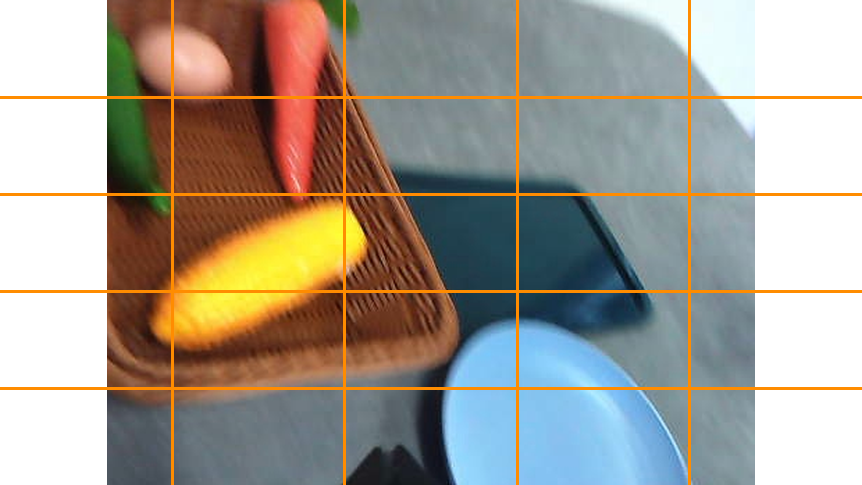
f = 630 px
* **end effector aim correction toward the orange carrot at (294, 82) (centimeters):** left by 6.3, up by 6.7
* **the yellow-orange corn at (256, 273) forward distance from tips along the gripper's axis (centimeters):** 19.9
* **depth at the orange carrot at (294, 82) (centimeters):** 41.0
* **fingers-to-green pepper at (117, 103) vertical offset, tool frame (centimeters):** up by 5.6
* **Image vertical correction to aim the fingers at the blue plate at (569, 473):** down
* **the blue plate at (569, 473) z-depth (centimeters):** 42.4
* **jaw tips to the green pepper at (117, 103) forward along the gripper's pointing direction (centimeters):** 26.4
